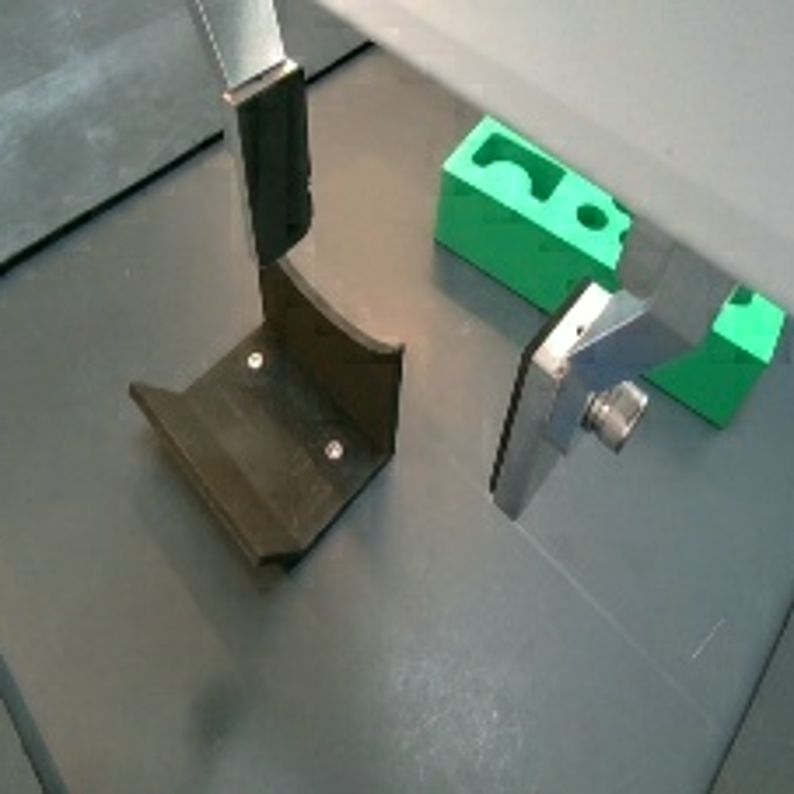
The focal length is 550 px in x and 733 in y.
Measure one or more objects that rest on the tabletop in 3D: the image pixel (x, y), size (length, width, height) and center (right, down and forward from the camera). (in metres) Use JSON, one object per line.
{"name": "black plastic bracket", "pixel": [299, 417], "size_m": [0.117, 0.105, 0.060], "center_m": [-0.077, 0.013, 0.317]}

